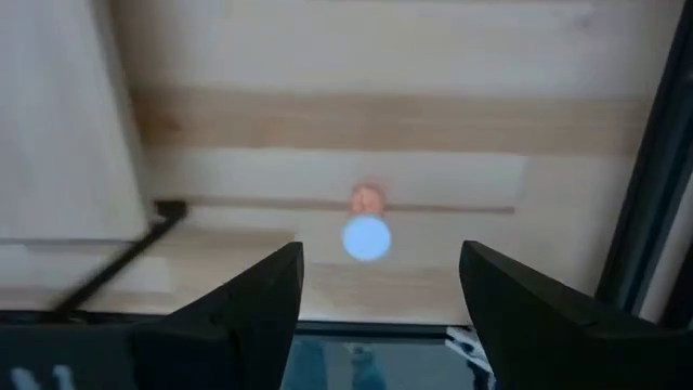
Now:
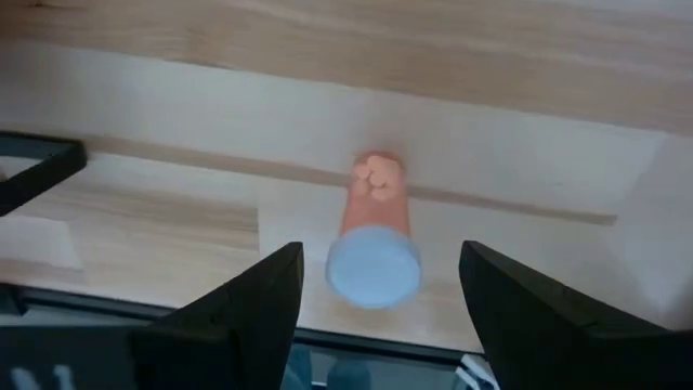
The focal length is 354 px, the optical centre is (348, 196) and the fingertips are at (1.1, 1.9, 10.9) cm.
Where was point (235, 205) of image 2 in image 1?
[279, 231]
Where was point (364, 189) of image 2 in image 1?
[359, 207]
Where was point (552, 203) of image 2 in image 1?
[473, 204]
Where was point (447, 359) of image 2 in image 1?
[437, 333]
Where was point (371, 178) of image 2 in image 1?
[363, 200]
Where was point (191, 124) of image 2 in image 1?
[253, 182]
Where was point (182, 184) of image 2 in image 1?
[247, 221]
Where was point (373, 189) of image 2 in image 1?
[364, 207]
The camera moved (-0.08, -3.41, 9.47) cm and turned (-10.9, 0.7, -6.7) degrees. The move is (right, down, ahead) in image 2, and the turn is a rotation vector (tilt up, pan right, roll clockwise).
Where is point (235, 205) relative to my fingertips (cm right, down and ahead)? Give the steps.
Same point in image 1: (279, 231)
Lens distortion: small
Without the rotation = (279, 231) rotated by (10.9, -0.7, 6.7) degrees = (275, 155)
Disparity in y = 155 - 205 = -50 px
Pixels from centre = 155 - 196 = -41 px
Depth = (focal length · move down - pixels from centre · move ahead) / disparity = (354 · (-3.41) - (-41) · 9.47) / (-50) = (-1207.14 - (-388.27)) / (-50) = -818.87 / (-50) = 16.4 cm
Right of the camera = (x - centre x) · depth / focal length = (235 - 348) · 16.4 / 354 = -5.2 cm
Down from the camera = (y - centre y) · depth / focal length = (205 - 196) · 16.4 / 354 = 0.4 cm
Offset = (right, down, depth) - fingertips = (-5.2, 0.4, 16.4) - (1.1, 1.9, 10.9) = (-6.3, -1.5, 5.5) cm
Would closing now pinch that exact spot? no
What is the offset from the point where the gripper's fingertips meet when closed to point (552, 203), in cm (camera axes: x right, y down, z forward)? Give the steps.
Same point in image 1: (473, 204)
Lens distortion: small
Without the rotation = (473, 204) rotated by (10.9, -0.7, 6.7) degrees = (472, 151)
Disparity in x = 472 - 552 = -80 px
Pixels from centre = 472 - 348 = 124 px
Depth = (focal length · move right - pixels from centre · move ahead) / disparity = (354 · (-0.08) - 124 · 9.47) / (-80) = (-28.32 - 1174.28) / (-80) = -1202.6 / (-80) = 15.0 cm
Right of the camera = (x - centre x) · depth / focal length = (552 - 348) · 15.0 / 354 = 8.6 cm
Down from the camera = (y - centre y) · depth / focal length = (203 - 196) · 15.0 / 354 = 0.3 cm
Offset = (right, down, depth) - fingertips = (8.6, 0.3, 15.0) - (1.1, 1.9, 10.9) = (7.5, -1.6, 4.1) cm
Would closing now pinch that exact spot? no
